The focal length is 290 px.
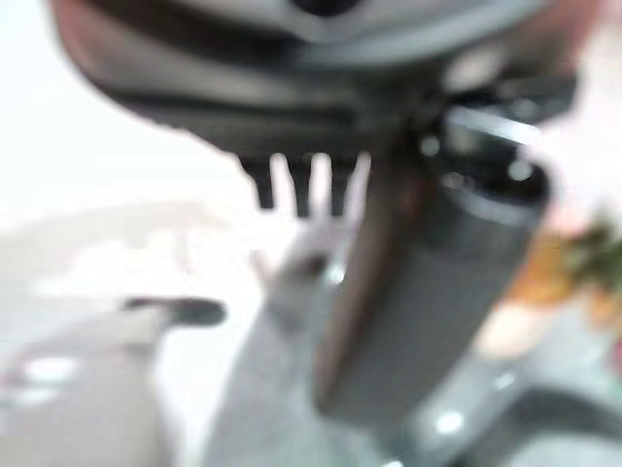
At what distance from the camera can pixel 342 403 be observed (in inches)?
3.21

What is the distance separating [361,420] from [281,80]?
8.5 centimetres

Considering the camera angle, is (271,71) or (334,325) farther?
(334,325)

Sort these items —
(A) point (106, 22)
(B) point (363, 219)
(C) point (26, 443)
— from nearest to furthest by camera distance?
1. (A) point (106, 22)
2. (B) point (363, 219)
3. (C) point (26, 443)

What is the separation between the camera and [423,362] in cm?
6.3

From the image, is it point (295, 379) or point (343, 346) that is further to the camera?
point (295, 379)

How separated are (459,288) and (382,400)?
1.63 inches

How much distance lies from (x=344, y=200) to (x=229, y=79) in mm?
91

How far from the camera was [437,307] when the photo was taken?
53 millimetres

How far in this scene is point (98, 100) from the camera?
1.437ft

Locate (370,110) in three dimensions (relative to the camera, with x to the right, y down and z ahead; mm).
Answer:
(8, -23, 50)

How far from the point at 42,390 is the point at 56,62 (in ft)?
1.48

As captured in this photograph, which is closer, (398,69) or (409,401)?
(398,69)

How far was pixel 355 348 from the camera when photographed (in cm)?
7.1

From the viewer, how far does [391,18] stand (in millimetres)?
39

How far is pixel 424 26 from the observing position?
3.8cm

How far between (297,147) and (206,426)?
0.943 feet

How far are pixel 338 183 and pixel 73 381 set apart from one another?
0.29 m

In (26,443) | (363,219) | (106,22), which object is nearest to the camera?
(106,22)

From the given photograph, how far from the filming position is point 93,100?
43.5 centimetres

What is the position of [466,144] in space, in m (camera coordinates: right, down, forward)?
(0.023, -0.016, 0.048)

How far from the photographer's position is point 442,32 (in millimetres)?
39

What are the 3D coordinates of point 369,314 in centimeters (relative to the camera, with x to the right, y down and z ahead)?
(1.0, 1.5, 6.4)
